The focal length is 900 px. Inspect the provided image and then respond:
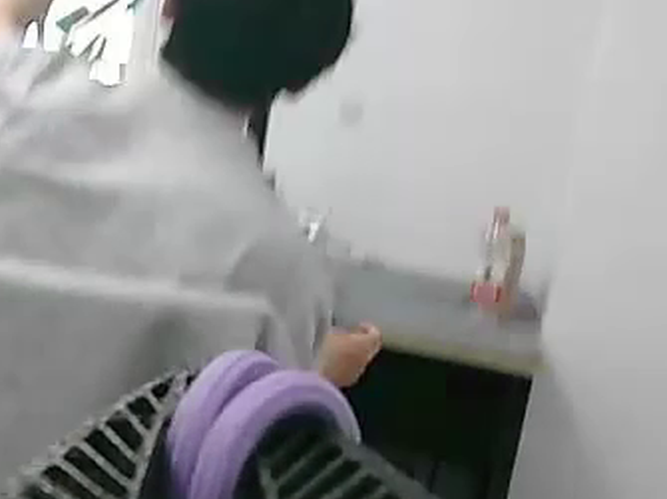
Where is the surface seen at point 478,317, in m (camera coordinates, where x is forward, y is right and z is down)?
(1.947, 0.308, 0.144)

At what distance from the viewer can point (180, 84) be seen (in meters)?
0.884

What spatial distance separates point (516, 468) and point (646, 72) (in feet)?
2.935

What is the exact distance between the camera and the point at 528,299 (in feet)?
7.065

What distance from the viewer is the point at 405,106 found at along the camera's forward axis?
216.7cm

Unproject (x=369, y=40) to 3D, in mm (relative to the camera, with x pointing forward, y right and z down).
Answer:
(2153, 85, -499)

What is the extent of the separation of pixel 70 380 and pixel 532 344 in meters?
1.250

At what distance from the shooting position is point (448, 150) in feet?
7.121

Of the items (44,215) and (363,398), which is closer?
(44,215)

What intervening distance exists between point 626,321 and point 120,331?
1441 millimetres

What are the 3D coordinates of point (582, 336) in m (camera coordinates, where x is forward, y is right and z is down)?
(2.047, 0.549, 0.193)

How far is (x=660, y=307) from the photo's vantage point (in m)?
1.861

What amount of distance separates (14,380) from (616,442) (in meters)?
1.525

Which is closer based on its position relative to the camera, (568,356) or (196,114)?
(196,114)

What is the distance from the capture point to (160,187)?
2.707 ft

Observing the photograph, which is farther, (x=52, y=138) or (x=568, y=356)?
(x=568, y=356)

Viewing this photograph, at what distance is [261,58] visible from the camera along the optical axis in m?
0.866

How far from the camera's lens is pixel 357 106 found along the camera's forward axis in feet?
7.148

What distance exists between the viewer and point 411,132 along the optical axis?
2.174 meters

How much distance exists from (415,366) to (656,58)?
821 millimetres

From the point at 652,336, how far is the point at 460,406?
423 millimetres
